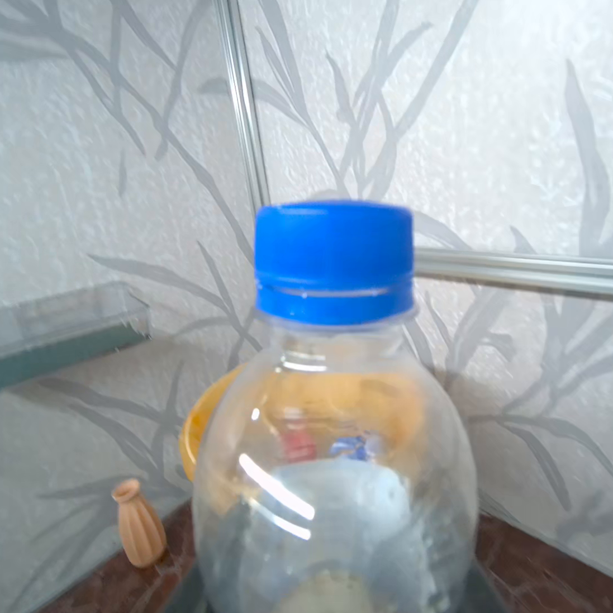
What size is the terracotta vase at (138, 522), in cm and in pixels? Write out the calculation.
Real size ≈ 13.0 cm
Edges: (124, 481), (152, 564)
Size in the image = √((152 - 124)² + (564 - 481)²) = 88 px
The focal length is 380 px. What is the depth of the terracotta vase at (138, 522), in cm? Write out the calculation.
Distance = focal length · real size / size in the image = 380 · 13.0 / 88 = 56.1 cm
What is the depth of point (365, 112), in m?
0.58
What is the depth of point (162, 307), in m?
0.71
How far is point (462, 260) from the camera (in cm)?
50.7
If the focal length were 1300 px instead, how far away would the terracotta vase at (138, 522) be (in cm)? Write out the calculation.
Distance = focal length · real size / size in the image = 1300 · 13.0 / 88 = 192.0 cm
